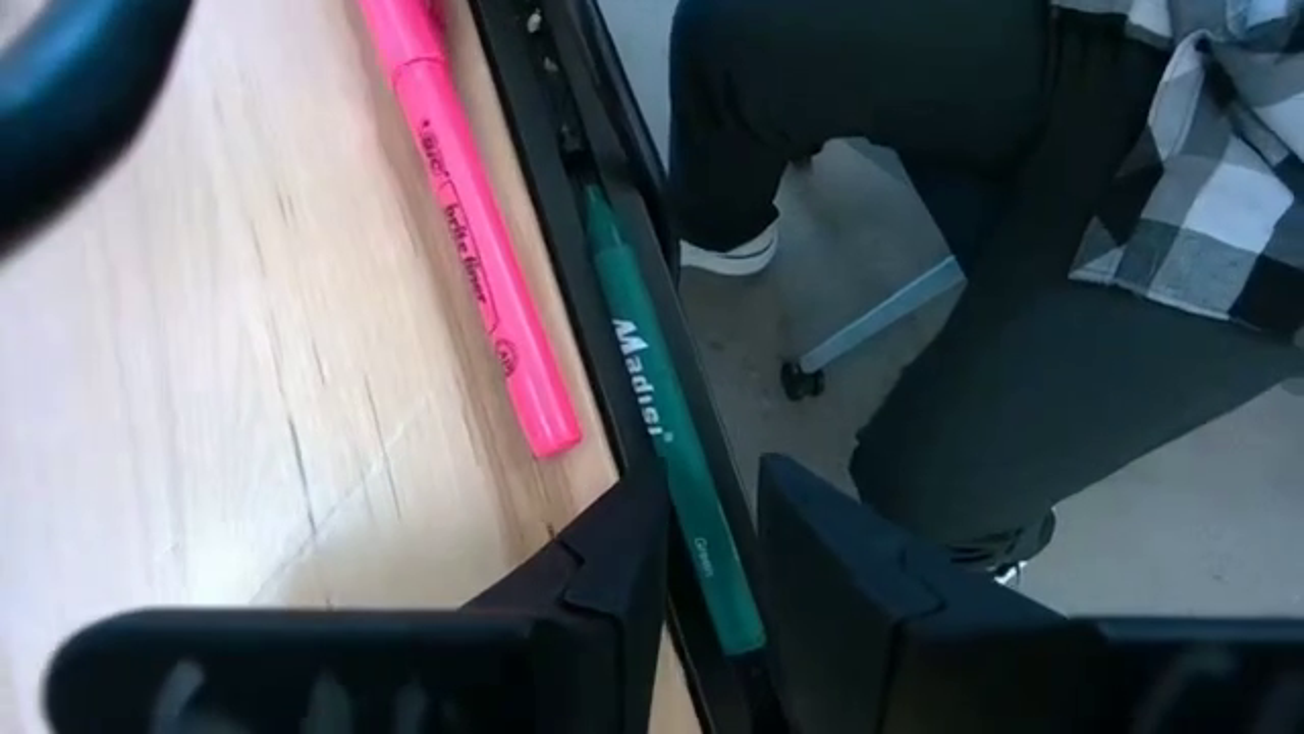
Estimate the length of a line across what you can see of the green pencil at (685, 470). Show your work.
Physical span ≈ 8.8 cm
Opposite edges: (589, 186), (747, 652)
Span in pixels = sqrt((747 - 589)^2 + (652 - 186)^2) = 492 px
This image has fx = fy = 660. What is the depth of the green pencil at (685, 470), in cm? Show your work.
Depth = focal length * physical span / span in pixels = 660 * 8.8 / 492 = 11.8 cm
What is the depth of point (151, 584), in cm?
10.6
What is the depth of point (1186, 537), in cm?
80.5
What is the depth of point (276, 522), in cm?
11.0
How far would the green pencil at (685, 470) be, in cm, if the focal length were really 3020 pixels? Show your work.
Depth = focal length * physical span / span in pixels = 3020 * 8.8 / 492 = 54.0 cm
